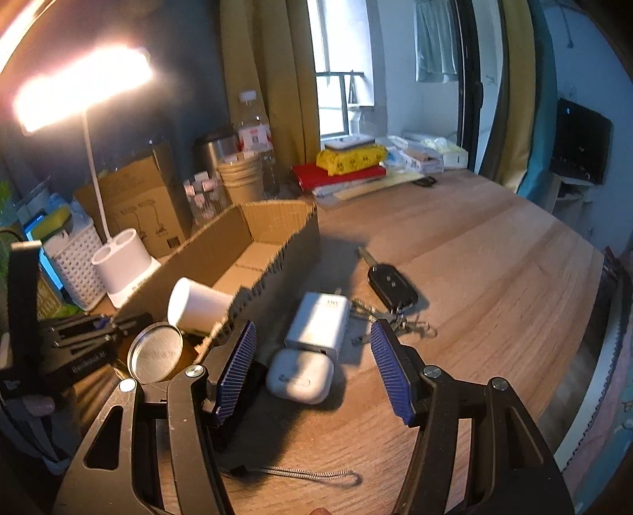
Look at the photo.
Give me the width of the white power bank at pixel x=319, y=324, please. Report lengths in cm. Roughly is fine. Roughly 5 centimeters.
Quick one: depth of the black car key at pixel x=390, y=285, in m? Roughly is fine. Approximately 0.25 meters.
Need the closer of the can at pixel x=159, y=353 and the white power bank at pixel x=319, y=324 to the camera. The can is closer to the camera.
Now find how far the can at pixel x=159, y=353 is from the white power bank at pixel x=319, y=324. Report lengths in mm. It's about 135 millimeters.
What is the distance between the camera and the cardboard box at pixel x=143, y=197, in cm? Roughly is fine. Maybe 30 centimeters.
